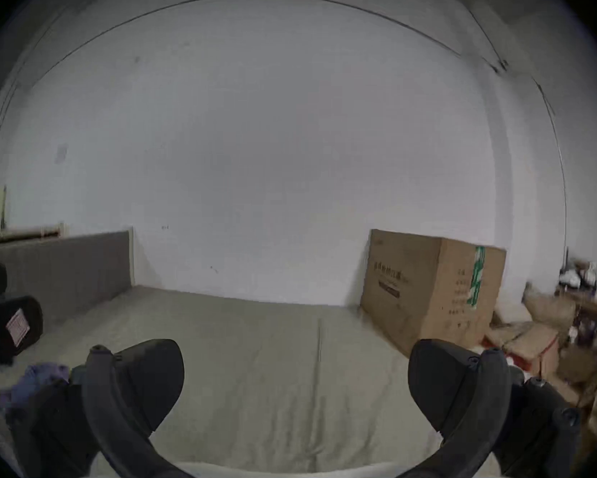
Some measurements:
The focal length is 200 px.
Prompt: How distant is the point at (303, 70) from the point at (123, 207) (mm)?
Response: 1484 mm

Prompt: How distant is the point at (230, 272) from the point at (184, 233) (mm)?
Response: 360 mm

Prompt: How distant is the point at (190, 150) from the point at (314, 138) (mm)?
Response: 750 mm

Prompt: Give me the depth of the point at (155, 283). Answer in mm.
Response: 1076 mm

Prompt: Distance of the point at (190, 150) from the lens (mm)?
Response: 1046 mm

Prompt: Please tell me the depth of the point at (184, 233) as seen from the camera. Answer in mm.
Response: 1085 mm

